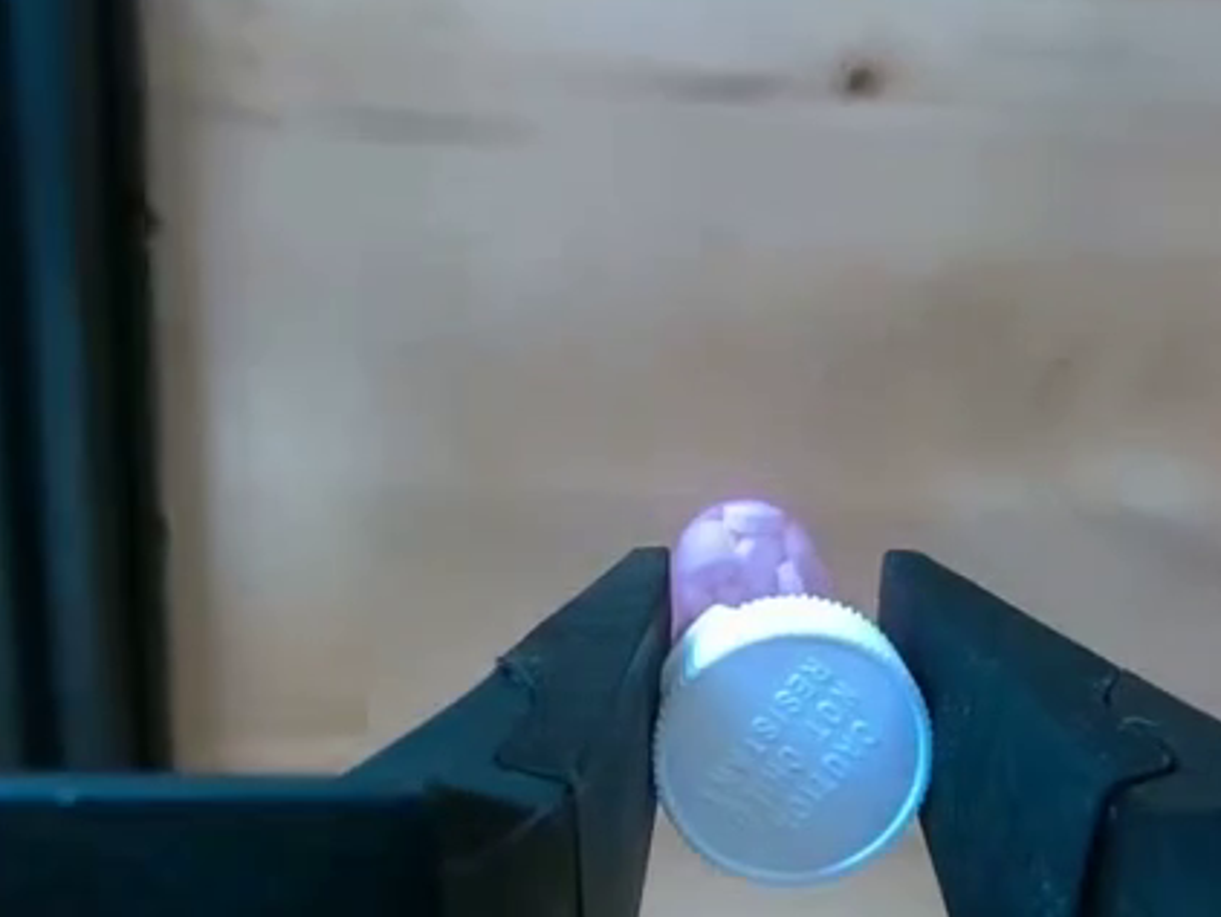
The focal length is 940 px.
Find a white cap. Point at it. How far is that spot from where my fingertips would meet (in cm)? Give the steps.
Where the fingertips would meet: at (793, 597), depth: about 11.0 cm
White cap: at (794, 730), depth: about 8.3 cm
Forward = object depth - fingertip depth = 8.3 - 11.0 = -2.7 cm
Right of the fingertips: about -0.2 cm
Down from the fingertips: about 0.7 cm
Straight-line distance = sqrt(forward^2 + right^2 + down^2) = sqrt((-2.7)^2 + (-0.2)^2 + 0.7^2) = 2.8 cm
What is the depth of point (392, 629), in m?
0.17
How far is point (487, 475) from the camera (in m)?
0.17
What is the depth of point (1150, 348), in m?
0.17
